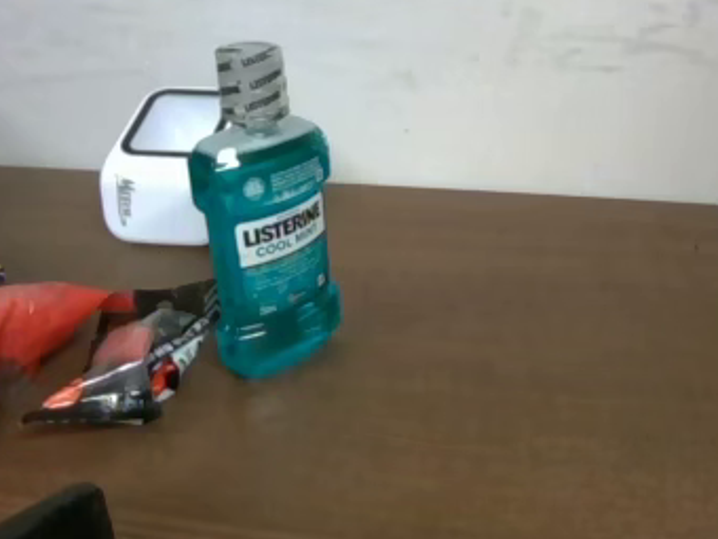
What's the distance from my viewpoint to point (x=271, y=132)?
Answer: 344 mm
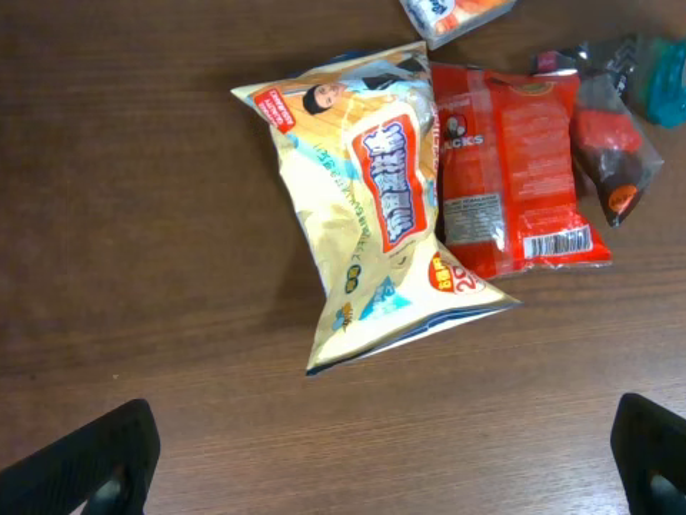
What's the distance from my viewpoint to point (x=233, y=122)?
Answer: 339 mm
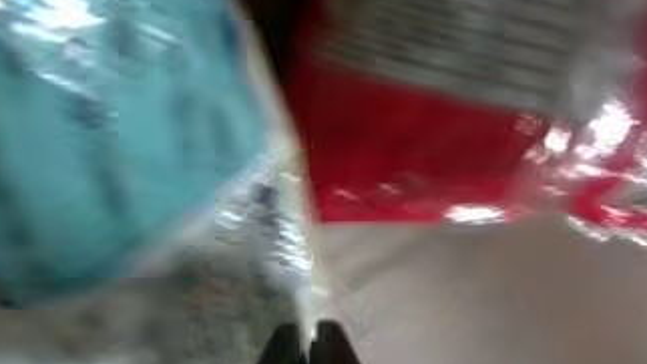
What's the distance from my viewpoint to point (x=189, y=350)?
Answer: 110 mm
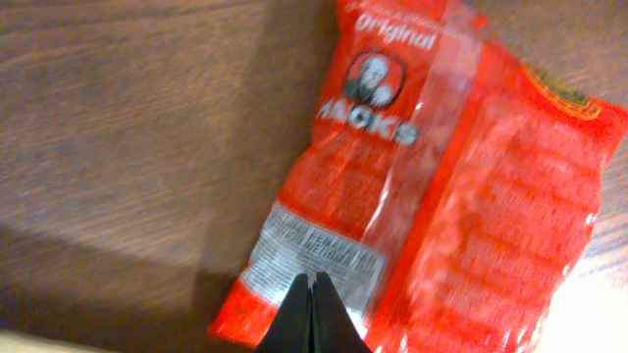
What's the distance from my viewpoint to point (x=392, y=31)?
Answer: 97 mm
